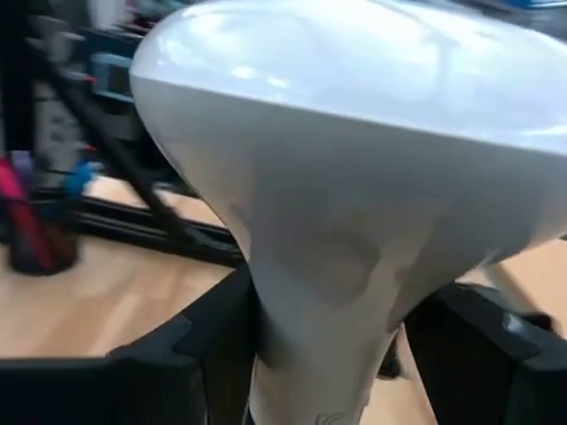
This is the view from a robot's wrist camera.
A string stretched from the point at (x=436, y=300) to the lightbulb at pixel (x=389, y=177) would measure 0.040 m.
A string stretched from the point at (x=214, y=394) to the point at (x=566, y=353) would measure 0.058 m.
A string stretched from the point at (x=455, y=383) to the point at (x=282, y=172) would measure 0.055 m.
